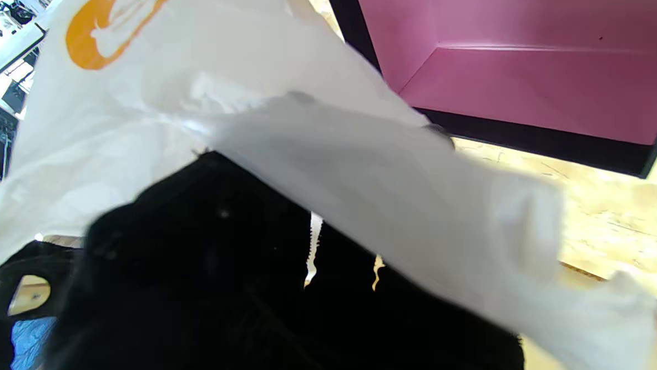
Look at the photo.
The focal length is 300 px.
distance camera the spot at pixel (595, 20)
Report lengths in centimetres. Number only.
15.1
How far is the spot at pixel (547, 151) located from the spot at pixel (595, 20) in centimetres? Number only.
7.7
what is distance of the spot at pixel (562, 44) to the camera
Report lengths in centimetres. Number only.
16.7
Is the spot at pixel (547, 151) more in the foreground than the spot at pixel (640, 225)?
Yes.
